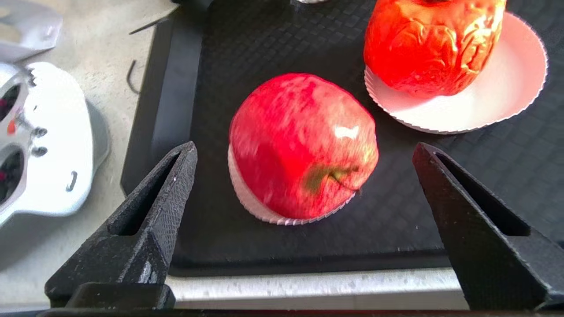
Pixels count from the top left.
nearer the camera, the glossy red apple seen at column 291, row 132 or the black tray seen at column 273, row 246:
the glossy red apple
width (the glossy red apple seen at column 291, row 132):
79 mm
